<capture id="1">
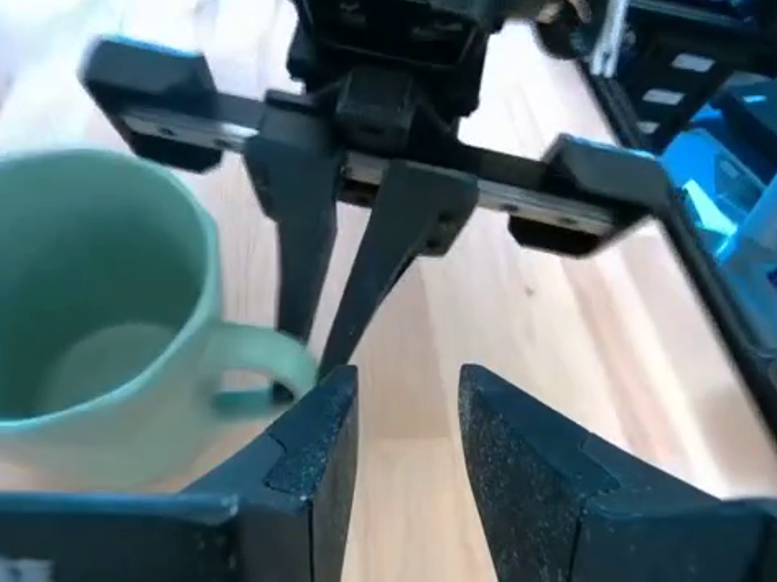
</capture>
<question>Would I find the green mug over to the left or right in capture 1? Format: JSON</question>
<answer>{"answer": "left"}</answer>
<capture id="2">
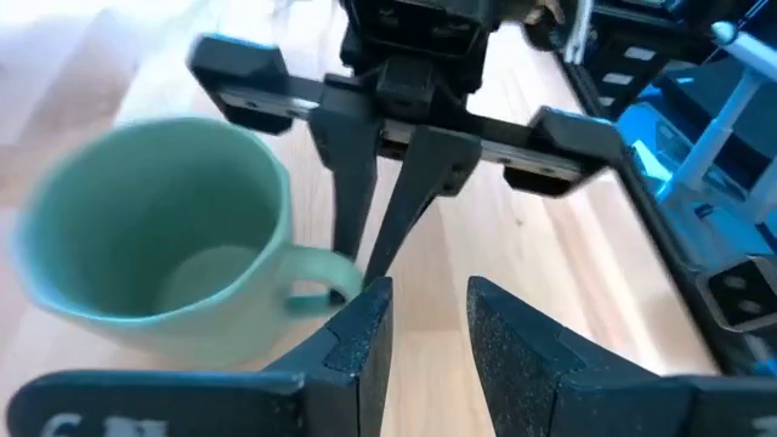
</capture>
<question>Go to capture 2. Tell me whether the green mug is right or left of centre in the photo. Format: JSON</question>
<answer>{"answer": "left"}</answer>
